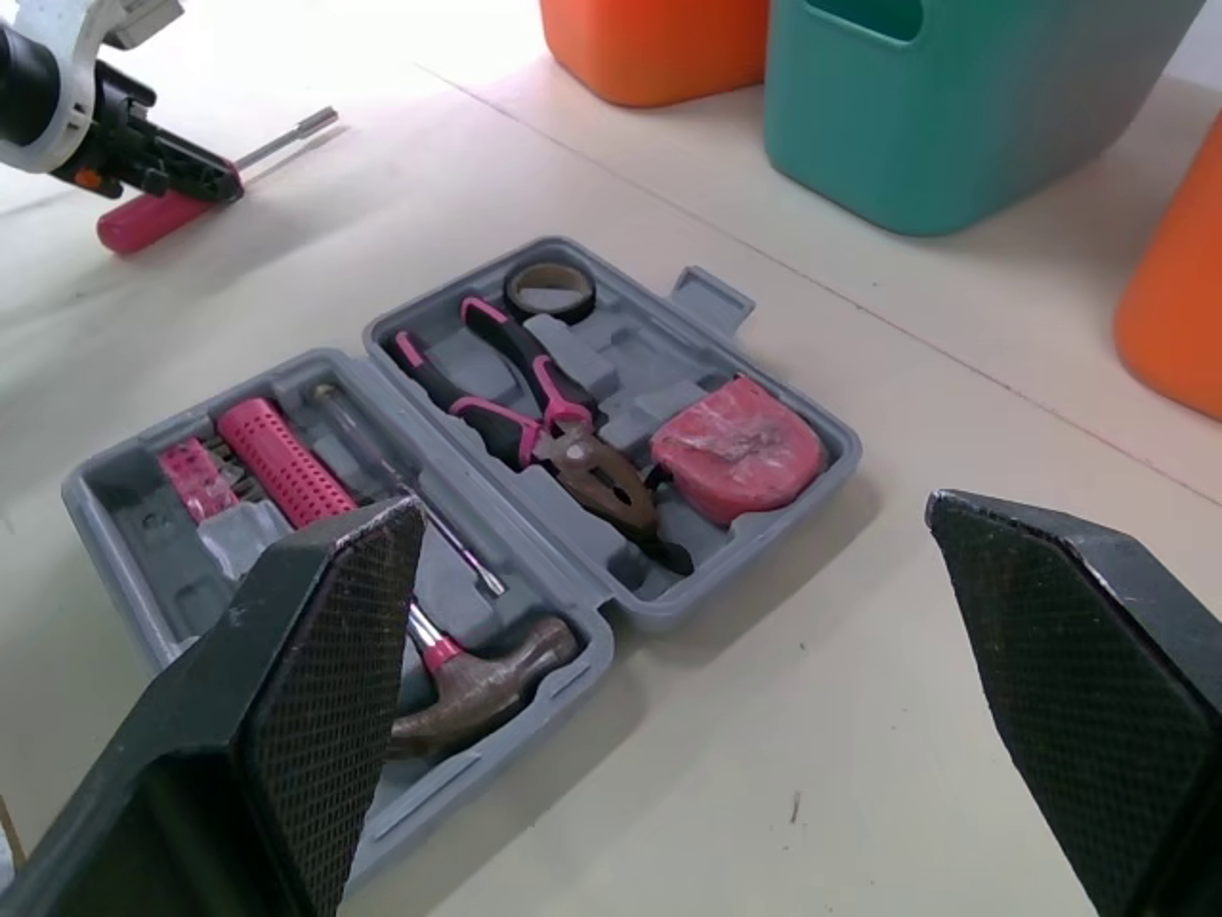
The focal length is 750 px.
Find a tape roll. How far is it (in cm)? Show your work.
Pixel: (558, 291)
Edges: (507, 289), (594, 296)
Size in the image = sqrt((594 - 507)**2 + (296 - 289)**2) = 87 px
Physical size ~ 4.3 cm
Distance from the camera = focal length * physical size / size in the image = 750 * 4.3 / 87 = 37.1 cm
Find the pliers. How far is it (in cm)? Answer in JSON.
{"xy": [562, 440], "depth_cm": 29.8}
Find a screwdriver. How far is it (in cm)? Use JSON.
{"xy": [142, 220], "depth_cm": 41.7}
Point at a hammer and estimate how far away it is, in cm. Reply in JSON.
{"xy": [482, 692], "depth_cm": 22.7}
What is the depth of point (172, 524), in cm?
28.7
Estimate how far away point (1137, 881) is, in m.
0.064
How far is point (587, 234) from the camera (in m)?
0.422
